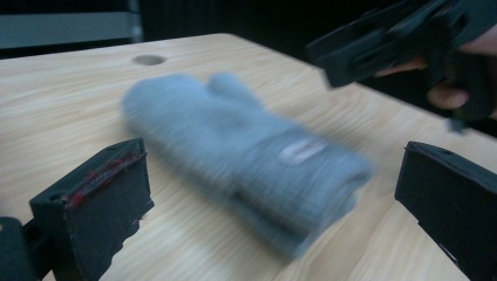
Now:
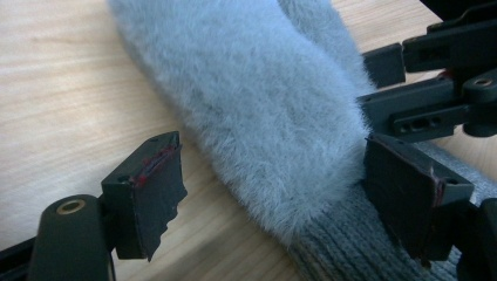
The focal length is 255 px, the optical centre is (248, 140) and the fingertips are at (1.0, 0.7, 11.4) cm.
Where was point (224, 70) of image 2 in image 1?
[181, 117]
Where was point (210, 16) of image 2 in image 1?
[171, 100]
